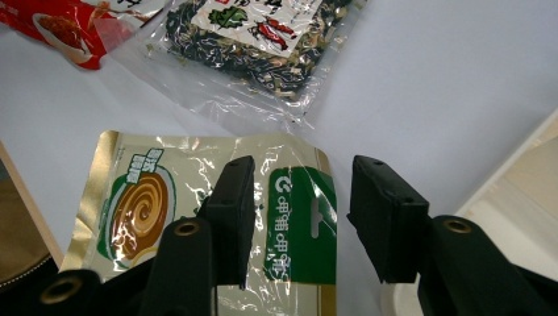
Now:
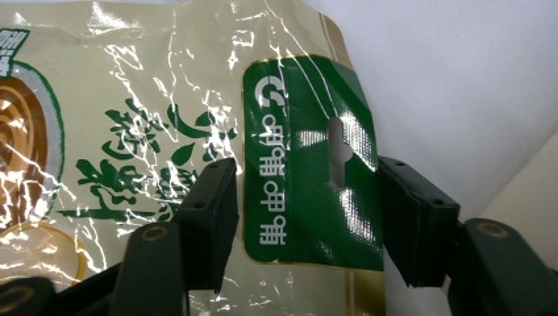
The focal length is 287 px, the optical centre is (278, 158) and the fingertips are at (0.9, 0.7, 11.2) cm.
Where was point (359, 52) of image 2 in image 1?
[336, 167]
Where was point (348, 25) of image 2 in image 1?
[330, 154]
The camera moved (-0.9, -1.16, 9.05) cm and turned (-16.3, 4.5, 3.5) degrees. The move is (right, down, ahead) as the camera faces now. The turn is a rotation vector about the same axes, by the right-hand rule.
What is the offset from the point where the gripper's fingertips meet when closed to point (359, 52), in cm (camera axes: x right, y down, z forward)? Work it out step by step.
In image 1: (336, 167)
Lens distortion: small
Corrected for the turn = (336, 167) rotated by (16.3, -4.5, -3.5) degrees = (312, 81)
Shift in x = 312 - 359 = -47 px
Pixels from centre = 312 - 278 = 34 px
Depth = (focal length * move right - pixels from centre * move ahead) / shift = (287 * (-0.9) - 34 * 9.05) / (-47) = (-258.3 - 307.7) / (-47) = -566 / (-47) = 12.0 cm
Right of the camera = (x - centre x) * depth / focal length = (359 - 278) * 12.0 / 287 = 3.4 cm
Down from the camera = (y - centre y) * depth / focal length = (52 - 158) * 12.0 / 287 = -4.4 cm
From the fingertips = (right, down, depth) - fingertips = (3.4, -4.4, 12.0) - (0.9, 0.7, 11.2) = (2.5, -5.1, 0.8) cm
Is that point where the fingertips would close? no
